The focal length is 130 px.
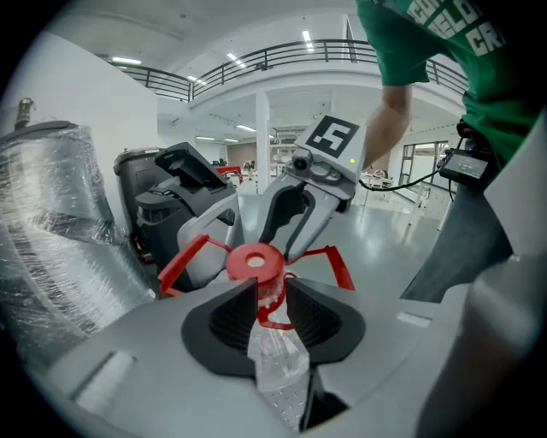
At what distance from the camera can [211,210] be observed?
1.849ft

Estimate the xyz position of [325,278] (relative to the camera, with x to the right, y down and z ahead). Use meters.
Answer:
(0.378, 0.460, 0.866)

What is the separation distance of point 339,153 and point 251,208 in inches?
69.54

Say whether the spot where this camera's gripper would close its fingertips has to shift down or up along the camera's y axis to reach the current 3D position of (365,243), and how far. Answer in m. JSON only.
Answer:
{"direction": "down", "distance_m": 0.235}

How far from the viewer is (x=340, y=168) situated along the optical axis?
13.6 cm

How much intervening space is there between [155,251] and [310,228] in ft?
2.36

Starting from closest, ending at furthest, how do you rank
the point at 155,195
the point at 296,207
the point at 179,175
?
the point at 296,207 < the point at 155,195 < the point at 179,175

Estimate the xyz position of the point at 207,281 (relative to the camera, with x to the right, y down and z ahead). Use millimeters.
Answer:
(-368, 363, 625)

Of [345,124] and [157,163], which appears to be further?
[157,163]

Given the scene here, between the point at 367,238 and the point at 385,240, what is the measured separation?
25.3 cm

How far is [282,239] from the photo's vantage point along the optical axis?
4.112ft

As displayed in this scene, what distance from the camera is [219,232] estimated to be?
640mm

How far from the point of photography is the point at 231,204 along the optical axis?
693 millimetres

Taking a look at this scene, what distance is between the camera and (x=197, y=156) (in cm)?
47.3

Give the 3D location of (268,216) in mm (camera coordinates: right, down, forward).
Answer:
(-7, 0, 174)

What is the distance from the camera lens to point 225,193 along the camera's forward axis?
0.66 meters

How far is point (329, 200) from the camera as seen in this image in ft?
0.48

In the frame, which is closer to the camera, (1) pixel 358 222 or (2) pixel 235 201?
(2) pixel 235 201

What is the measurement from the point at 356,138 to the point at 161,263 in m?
0.83

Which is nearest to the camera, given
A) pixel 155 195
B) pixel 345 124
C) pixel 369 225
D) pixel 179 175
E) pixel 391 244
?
pixel 345 124

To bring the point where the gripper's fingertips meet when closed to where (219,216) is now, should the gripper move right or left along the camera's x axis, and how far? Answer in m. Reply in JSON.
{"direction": "left", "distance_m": 0.282}

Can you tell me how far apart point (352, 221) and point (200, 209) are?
1738 millimetres

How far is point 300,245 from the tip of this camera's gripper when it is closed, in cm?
3.6

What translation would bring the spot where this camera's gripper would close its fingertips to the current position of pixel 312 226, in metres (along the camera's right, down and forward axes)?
(0.034, -0.042, 0.028)

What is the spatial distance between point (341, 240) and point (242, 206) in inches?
55.14

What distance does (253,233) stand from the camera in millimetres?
1335

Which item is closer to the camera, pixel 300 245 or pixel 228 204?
pixel 300 245
